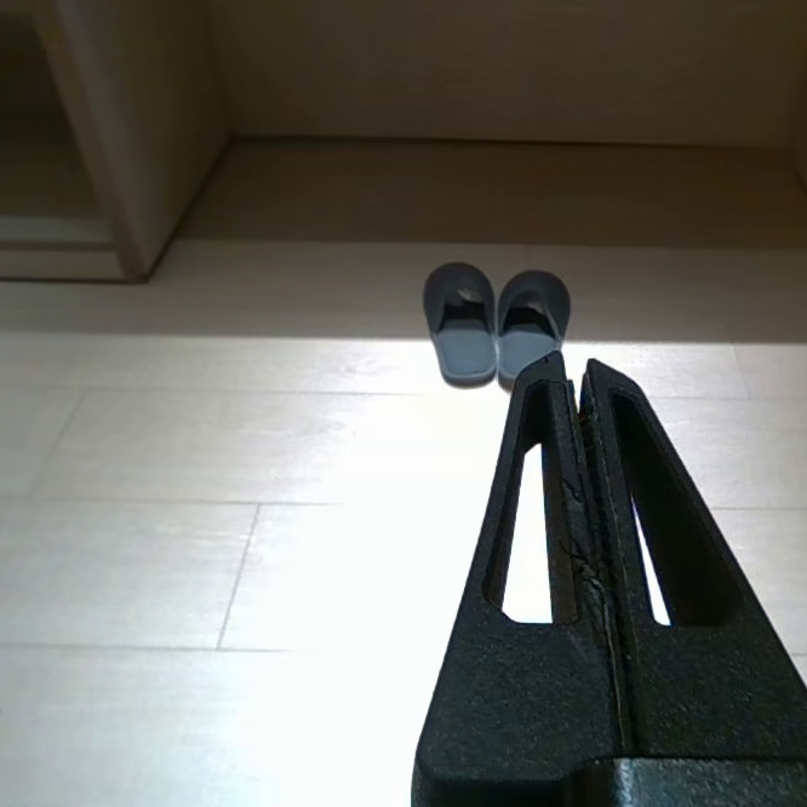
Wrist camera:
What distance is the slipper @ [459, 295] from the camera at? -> 118.3cm
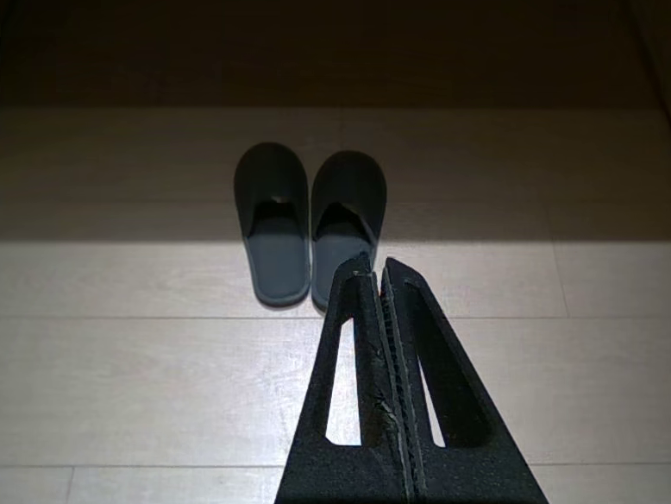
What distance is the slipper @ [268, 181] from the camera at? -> 81.4cm
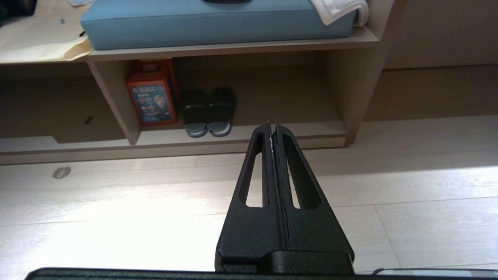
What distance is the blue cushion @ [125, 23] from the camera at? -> 63.9cm
